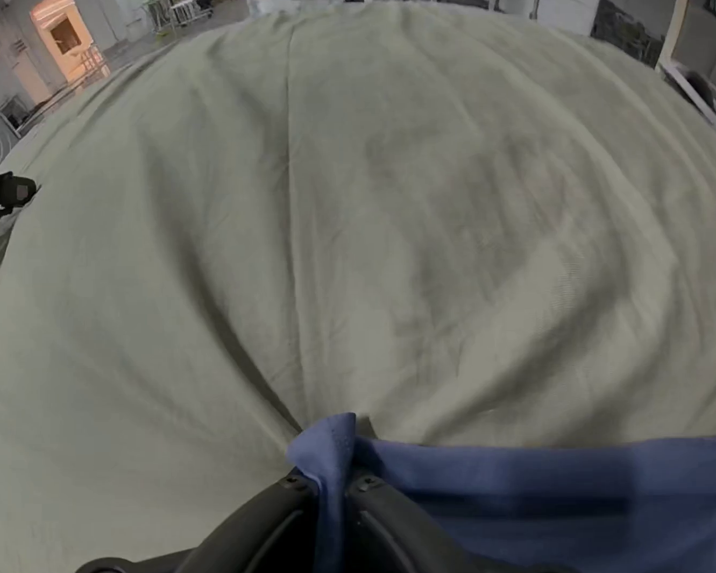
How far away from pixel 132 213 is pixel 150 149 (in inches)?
2.79

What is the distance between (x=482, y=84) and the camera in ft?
0.66

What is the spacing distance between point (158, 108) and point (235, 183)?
185 mm

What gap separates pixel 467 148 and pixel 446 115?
0.119 ft

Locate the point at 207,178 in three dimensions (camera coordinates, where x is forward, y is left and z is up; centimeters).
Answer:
(15.0, 8.0, 6.2)

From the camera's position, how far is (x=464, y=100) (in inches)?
7.22

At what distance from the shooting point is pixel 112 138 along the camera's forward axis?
208 millimetres

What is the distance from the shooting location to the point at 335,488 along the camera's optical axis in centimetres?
7.8

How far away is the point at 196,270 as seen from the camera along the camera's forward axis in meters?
0.12

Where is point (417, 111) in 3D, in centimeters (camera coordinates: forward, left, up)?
(17.3, -3.8, 11.1)

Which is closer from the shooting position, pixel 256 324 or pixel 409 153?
pixel 256 324

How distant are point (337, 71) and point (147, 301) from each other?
8.63 inches

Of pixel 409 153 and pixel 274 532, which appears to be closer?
pixel 274 532

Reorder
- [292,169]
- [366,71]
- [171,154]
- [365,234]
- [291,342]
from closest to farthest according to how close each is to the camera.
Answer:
[291,342], [365,234], [292,169], [171,154], [366,71]

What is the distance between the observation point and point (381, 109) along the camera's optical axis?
0.573 ft

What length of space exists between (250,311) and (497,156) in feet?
0.49

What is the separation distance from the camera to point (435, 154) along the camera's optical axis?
14.9 cm

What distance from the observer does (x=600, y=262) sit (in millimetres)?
116

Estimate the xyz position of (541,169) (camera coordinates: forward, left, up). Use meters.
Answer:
(0.146, -0.102, 0.068)

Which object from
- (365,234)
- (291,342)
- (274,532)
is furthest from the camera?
(365,234)

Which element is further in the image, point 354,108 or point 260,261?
point 354,108

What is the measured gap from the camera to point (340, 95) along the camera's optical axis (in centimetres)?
18.7

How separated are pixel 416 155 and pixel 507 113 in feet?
0.31
